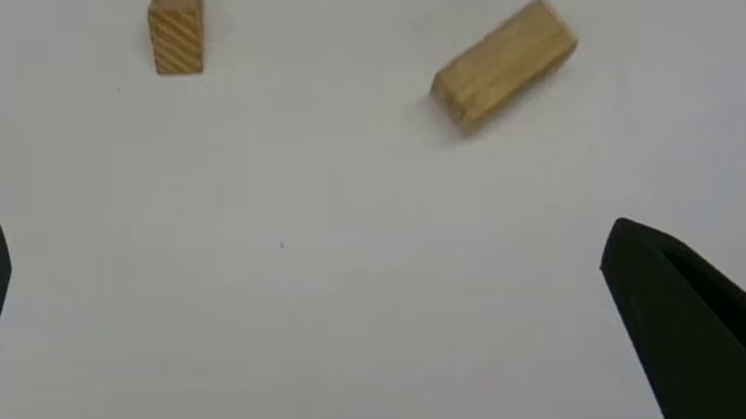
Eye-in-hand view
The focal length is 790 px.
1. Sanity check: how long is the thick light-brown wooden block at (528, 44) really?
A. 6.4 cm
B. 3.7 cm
A.
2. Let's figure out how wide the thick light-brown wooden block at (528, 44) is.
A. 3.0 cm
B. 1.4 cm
A.
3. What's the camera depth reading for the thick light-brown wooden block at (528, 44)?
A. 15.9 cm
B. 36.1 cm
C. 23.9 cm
B.
